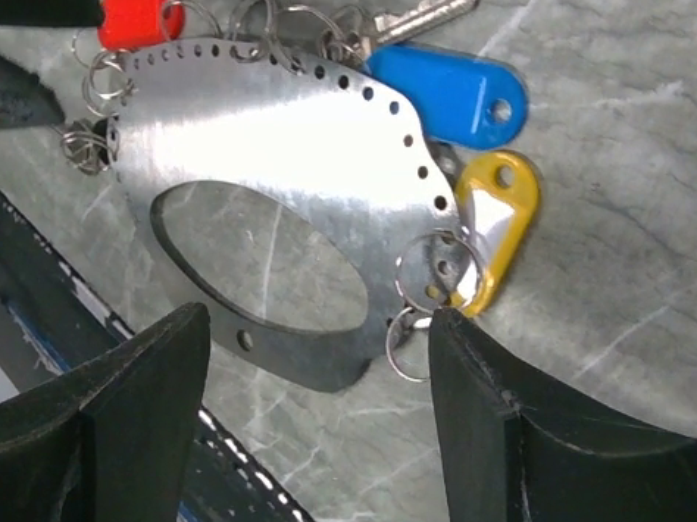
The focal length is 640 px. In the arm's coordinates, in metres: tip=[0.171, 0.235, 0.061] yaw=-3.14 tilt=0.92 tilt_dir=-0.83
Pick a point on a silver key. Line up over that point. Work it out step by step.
Silver key: pixel (455, 2)
Where the gripper would land: (429, 275)
Gap right in the picture: about 0.004 m
Gap up in the picture: about 0.073 m
Picture right, in the arm's axes = (cos(yaw), sin(yaw)) = (cos(-3.14), sin(-3.14)) = (-1.000, -0.002)
Picture up, in the arm's axes = (-sin(yaw), cos(yaw)) = (0.002, -1.000)
Move = gap right * picture right + gap up * picture up = 0.004 * (-1.000, -0.002) + 0.073 * (0.002, -1.000) = (-0.004, -0.073) m
Goal = tip + move = (0.171, 0.235) + (-0.004, -0.073) = (0.167, 0.162) m
Distance to move = sqrt((-0.004)^2 + (-0.073)^2) = 0.073 m
Lined up to begin with (within 0.02 m)? 0.073 >= 0.02, so no
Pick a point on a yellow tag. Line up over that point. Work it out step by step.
Yellow tag: pixel (499, 183)
Where the gripper would land: (429, 275)
Gap right in the picture: about 0.018 m
Gap up in the picture: about 0.028 m
Picture right, in the arm's axes = (cos(yaw), sin(yaw)) = (cos(-3.14), sin(-3.14)) = (-1.000, -0.002)
Picture up, in the arm's axes = (-sin(yaw), cos(yaw)) = (0.002, -1.000)
Move = gap right * picture right + gap up * picture up = 0.018 * (-1.000, -0.002) + 0.028 * (0.002, -1.000) = (-0.018, -0.028) m
Goal = tip + move = (0.171, 0.235) + (-0.018, -0.028) = (0.153, 0.207) m
Distance to move = sqrt((-0.018)^2 + (-0.028)^2) = 0.033 m
Lined up to begin with (within 0.02 m)? 0.033 >= 0.02, so no
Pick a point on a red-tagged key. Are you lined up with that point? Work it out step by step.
Red-tagged key: pixel (136, 27)
Where the gripper would land: (429, 275)
Gap right in the picture: about -0.130 m
Gap up in the picture: about 0.073 m
Picture right, in the arm's axes = (cos(yaw), sin(yaw)) = (cos(-3.14), sin(-3.14)) = (-1.000, -0.002)
Picture up, in the arm's axes = (-sin(yaw), cos(yaw)) = (0.002, -1.000)
Move = gap right * picture right + gap up * picture up = -0.130 * (-1.000, -0.002) + 0.073 * (0.002, -1.000) = (0.130, -0.073) m
Goal = tip + move = (0.171, 0.235) + (0.130, -0.073) = (0.301, 0.162) m
Distance to move = sqrt(0.130^2 + (-0.073)^2) = 0.149 m
Lined up (within 0.02 m)? 0.149 >= 0.02, so no
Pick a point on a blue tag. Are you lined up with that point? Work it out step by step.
Blue tag: pixel (463, 93)
Where the gripper would land: (429, 275)
Gap right in the picture: about 0.008 m
Gap up in the picture: about 0.051 m
Picture right, in the arm's axes = (cos(yaw), sin(yaw)) = (cos(-3.14), sin(-3.14)) = (-1.000, -0.002)
Picture up, in the arm's axes = (-sin(yaw), cos(yaw)) = (0.002, -1.000)
Move = gap right * picture right + gap up * picture up = 0.008 * (-1.000, -0.002) + 0.051 * (0.002, -1.000) = (-0.008, -0.051) m
Goal = tip + move = (0.171, 0.235) + (-0.008, -0.051) = (0.163, 0.184) m
Distance to move = sqrt((-0.008)^2 + (-0.051)^2) = 0.052 m
Lined up (within 0.02 m)? 0.052 >= 0.02, so no
